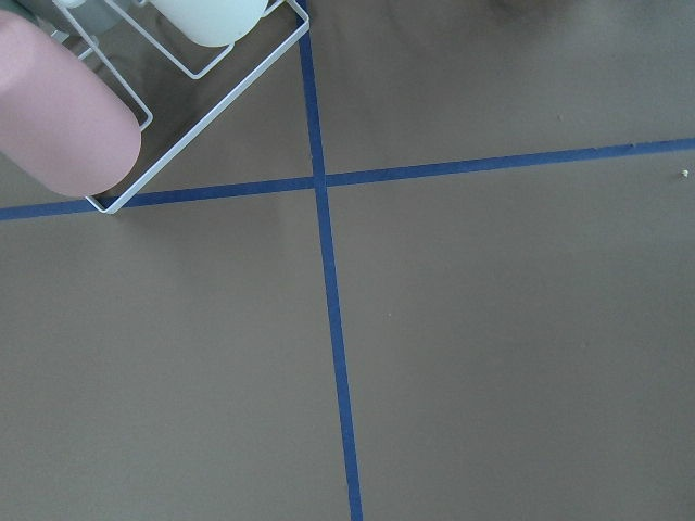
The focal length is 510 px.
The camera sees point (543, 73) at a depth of 42.1cm.
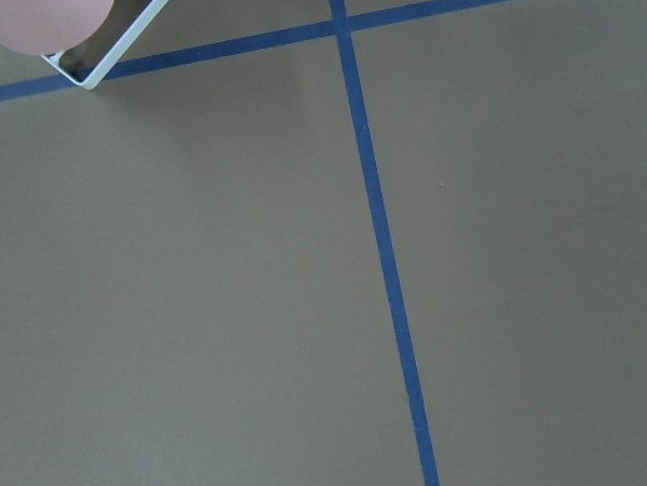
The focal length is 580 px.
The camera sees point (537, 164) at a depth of 37.9cm.
